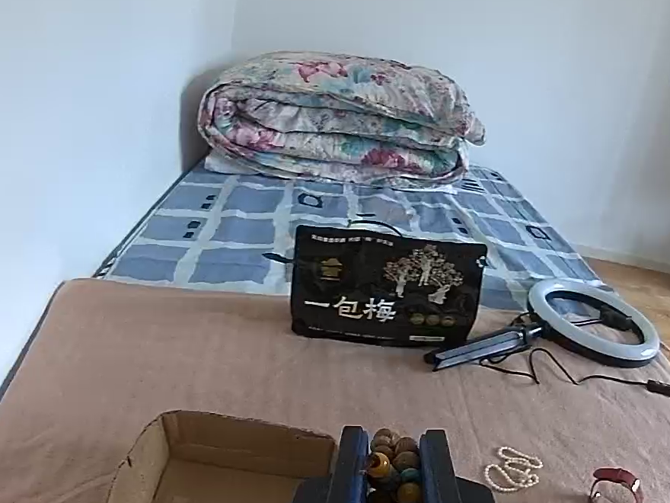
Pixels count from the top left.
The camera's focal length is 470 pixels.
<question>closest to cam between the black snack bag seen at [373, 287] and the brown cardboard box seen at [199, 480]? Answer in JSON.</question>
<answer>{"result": "brown cardboard box"}</answer>
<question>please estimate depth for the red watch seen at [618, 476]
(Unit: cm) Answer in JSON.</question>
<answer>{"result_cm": 41.8}</answer>
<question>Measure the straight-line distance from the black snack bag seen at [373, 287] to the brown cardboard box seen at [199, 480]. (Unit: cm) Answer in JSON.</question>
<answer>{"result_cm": 30.9}</answer>
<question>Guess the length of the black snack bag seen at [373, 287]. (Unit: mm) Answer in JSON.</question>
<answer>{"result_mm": 237}</answer>
